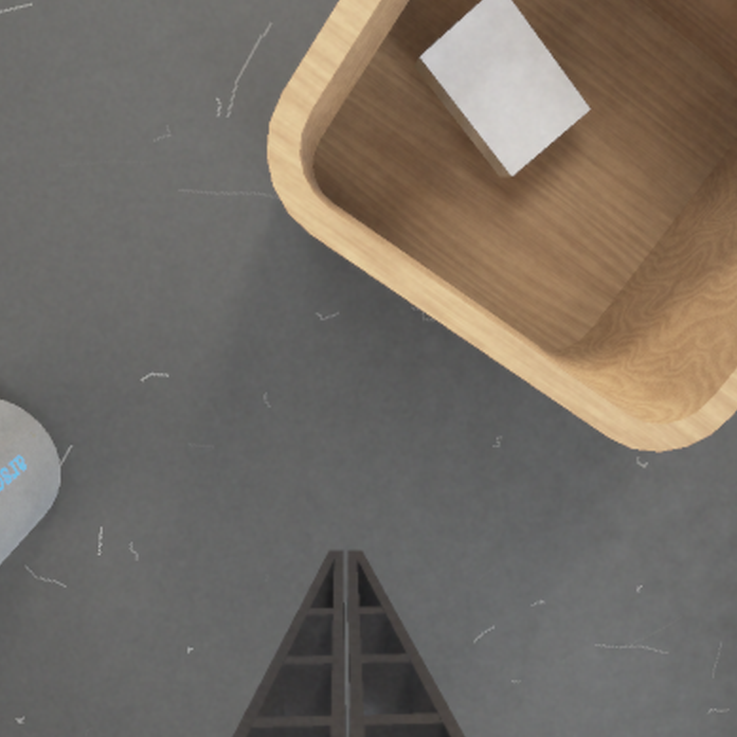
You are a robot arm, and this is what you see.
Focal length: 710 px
### Find the distance between the spot at pixel (472, 114) and the camera. Use cm.
21.5

### Judging from the image, how far is the block at (501, 84) from the bin at (683, 137) in cm?
6.8

### Estimate how far from the lens the spot at pixel (576, 144) is. Use cm.
23.4

